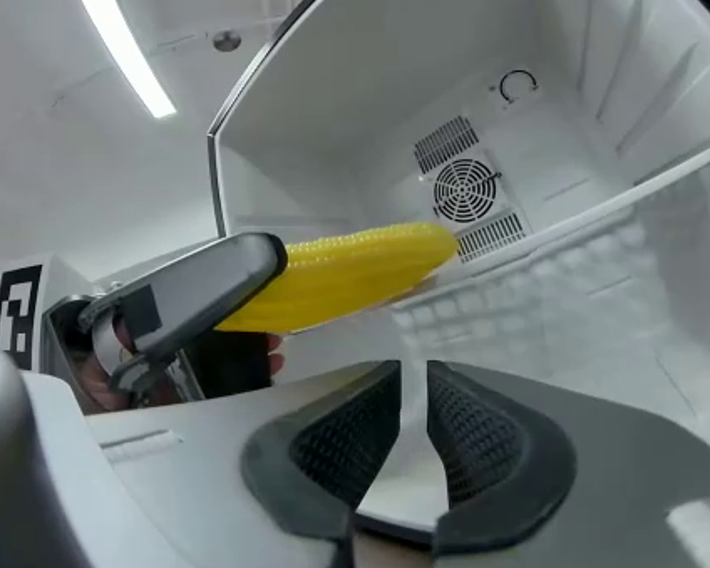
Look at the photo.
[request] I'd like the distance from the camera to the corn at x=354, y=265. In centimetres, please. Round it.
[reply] 14
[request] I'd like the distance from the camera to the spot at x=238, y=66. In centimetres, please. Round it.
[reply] 154
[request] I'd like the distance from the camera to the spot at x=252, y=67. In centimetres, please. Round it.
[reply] 20
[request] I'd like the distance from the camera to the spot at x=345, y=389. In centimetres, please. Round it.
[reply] 9
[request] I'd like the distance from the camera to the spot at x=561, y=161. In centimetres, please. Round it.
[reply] 19
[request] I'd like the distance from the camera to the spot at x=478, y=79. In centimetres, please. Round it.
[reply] 23
